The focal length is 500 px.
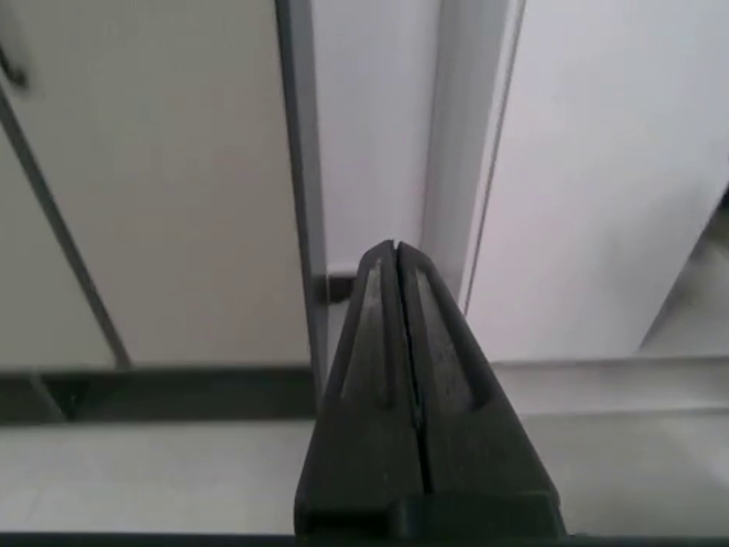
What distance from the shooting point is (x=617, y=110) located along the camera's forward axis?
0.404m

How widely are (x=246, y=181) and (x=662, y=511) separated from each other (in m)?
0.602

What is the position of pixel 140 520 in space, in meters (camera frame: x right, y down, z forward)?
(-0.257, 0.283, 0.559)

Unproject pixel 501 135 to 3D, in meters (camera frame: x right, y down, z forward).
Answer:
(0.113, -0.113, 0.413)

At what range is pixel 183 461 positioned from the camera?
612 millimetres

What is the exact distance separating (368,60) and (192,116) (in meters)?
0.287

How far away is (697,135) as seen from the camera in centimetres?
42.4

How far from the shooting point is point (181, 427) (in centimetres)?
64.5

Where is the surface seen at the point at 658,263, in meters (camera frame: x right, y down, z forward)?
(0.299, -0.010, 0.510)

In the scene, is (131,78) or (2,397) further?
(2,397)

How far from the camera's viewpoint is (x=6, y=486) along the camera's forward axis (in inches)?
22.98

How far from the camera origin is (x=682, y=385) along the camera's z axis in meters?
0.684

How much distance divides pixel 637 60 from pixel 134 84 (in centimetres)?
38.5

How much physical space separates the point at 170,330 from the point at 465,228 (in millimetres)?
332

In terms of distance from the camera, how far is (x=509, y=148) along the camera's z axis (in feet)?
1.380

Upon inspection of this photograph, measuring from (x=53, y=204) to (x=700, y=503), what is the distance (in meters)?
0.776

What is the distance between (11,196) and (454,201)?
420 millimetres

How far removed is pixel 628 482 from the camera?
61.2 cm

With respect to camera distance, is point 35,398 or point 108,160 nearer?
point 108,160

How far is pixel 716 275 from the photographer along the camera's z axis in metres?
0.694

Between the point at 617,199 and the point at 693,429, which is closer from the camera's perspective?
the point at 617,199
